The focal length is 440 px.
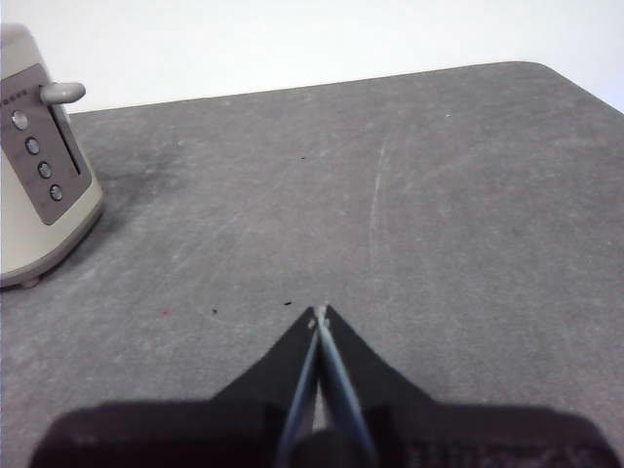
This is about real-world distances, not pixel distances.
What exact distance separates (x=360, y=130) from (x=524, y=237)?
0.903 feet

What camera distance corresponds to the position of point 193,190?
47.0 cm

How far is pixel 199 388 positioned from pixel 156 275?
0.127 metres

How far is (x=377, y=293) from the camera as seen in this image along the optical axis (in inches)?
12.09

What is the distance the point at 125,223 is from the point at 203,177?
102 millimetres

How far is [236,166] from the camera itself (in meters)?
0.510

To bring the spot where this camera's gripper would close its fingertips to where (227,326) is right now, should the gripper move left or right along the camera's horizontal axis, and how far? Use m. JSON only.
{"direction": "left", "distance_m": 0.063}

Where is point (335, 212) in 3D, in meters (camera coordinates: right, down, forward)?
(0.015, -0.019, 0.401)

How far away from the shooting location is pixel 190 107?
0.715m

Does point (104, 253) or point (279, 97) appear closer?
point (104, 253)

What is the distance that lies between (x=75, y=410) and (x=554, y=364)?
274 mm

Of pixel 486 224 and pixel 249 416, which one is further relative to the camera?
pixel 486 224

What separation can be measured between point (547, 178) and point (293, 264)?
24.7 centimetres

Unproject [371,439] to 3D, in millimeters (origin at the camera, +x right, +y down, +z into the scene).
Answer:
(8, 32, 68)

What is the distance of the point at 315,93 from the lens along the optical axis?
0.704 metres

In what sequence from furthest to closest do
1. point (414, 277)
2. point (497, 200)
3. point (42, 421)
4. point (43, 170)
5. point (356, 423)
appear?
point (497, 200) → point (43, 170) → point (414, 277) → point (42, 421) → point (356, 423)

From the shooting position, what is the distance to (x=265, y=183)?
46.4 cm

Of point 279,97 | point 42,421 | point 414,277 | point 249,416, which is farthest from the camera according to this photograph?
point 279,97

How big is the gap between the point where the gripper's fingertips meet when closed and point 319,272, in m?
0.211

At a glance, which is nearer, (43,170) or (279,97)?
(43,170)

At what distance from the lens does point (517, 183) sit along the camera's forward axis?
1.325 feet

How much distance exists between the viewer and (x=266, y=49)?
2.299 ft

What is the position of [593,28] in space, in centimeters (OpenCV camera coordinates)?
(41.9, -31.2, 67.3)

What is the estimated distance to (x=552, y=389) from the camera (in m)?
0.233

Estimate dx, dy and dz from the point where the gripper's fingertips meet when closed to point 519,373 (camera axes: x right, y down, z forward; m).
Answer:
(0.109, 0.048, 0.120)

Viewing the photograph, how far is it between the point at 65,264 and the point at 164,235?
84 millimetres

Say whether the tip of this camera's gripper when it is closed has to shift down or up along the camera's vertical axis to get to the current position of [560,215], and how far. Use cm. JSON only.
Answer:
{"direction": "up", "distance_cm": 4.3}
